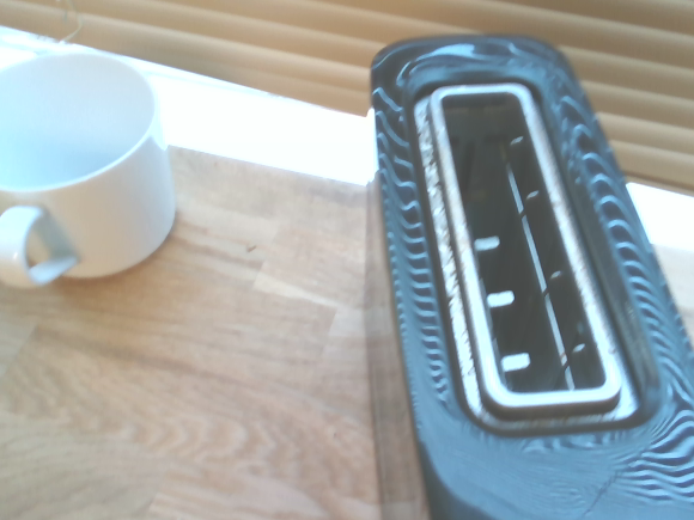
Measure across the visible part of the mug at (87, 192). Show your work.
Physical span: about 12.8 cm
Endpoints: (87, 53), (87, 276)
Apparent span = 276 - 53 = 223 px
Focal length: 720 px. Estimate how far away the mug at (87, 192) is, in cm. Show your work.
Distance = focal length * physical span / apparent span = 720 * 12.8 / 223 = 41.3 cm
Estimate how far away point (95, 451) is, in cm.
36.7
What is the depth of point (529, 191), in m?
0.27
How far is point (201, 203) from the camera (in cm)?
46.3
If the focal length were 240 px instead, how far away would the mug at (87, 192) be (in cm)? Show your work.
Distance = focal length * physical span / apparent span = 240 * 12.8 / 223 = 13.8 cm
